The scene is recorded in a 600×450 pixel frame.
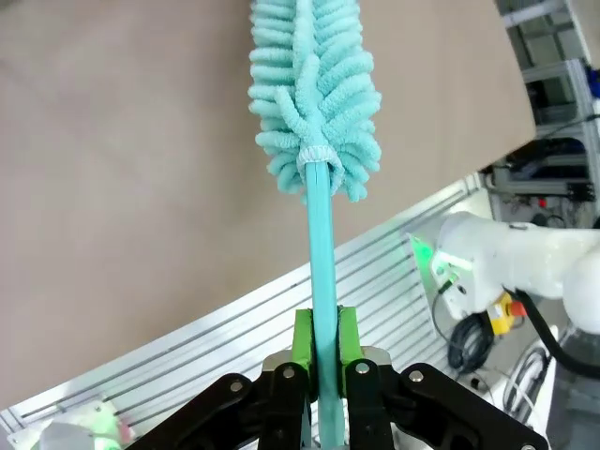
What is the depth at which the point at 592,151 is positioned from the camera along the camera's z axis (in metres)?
1.068

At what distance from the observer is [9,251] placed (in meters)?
0.245

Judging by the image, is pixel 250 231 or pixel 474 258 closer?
pixel 250 231

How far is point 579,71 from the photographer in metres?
0.972

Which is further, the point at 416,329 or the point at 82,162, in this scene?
the point at 416,329

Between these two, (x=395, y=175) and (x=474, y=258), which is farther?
(x=474, y=258)

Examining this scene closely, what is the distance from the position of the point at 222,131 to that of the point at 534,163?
78.78 inches

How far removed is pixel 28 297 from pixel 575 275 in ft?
2.040

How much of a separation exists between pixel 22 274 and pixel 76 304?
2.62 inches

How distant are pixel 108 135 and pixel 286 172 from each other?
0.227 metres

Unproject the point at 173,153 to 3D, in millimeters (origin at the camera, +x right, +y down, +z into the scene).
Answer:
(-126, -75, 306)

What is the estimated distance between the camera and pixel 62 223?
267 mm

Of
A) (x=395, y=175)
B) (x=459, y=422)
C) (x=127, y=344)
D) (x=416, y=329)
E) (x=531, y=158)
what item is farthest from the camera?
(x=531, y=158)

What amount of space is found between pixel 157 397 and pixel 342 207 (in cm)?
40.0

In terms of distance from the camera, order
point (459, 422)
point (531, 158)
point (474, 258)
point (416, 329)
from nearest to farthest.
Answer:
point (459, 422), point (474, 258), point (416, 329), point (531, 158)

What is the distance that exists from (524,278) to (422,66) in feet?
1.184

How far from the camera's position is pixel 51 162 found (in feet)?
0.842

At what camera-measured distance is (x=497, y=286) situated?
0.543 m

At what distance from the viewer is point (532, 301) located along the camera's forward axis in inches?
18.28

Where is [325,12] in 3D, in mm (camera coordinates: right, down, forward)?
(10, -100, 134)

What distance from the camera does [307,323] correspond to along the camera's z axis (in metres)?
0.131

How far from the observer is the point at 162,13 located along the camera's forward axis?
11.01 inches

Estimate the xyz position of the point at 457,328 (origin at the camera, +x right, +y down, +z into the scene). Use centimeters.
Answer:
(33.5, 21.5, 67.9)
